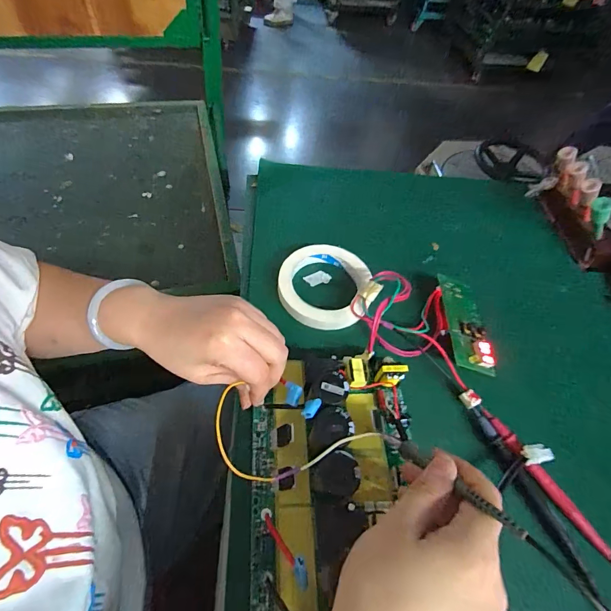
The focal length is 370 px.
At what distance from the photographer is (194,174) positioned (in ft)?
2.202

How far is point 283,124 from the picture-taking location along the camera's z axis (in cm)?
190.2

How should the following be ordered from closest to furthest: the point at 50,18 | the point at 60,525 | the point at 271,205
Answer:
1. the point at 60,525
2. the point at 271,205
3. the point at 50,18

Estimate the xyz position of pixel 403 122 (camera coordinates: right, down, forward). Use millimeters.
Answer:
(502, -958, 1909)

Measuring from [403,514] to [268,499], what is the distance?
0.120m

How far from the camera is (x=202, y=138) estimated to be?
73.0cm

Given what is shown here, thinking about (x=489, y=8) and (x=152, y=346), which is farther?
(x=489, y=8)

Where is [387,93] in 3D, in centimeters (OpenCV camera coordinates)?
(43.9, -116.4, 198.4)

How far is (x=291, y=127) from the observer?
6.210 feet

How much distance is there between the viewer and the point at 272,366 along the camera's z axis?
11.71 inches

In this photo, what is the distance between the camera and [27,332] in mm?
317

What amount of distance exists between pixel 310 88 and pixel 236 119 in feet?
1.777

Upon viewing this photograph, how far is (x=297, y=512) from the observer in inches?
11.81

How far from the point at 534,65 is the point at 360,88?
40.63 inches

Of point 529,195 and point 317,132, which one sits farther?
point 317,132

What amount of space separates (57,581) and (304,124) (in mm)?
2051

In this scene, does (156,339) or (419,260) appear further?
(419,260)

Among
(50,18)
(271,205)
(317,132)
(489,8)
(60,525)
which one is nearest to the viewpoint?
(60,525)

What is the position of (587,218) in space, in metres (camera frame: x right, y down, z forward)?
(0.347, -0.111, 0.482)

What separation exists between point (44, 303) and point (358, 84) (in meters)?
2.236

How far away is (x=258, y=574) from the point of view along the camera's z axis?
0.276m

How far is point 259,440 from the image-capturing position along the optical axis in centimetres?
32.3

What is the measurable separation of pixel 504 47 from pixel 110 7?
2.412 meters
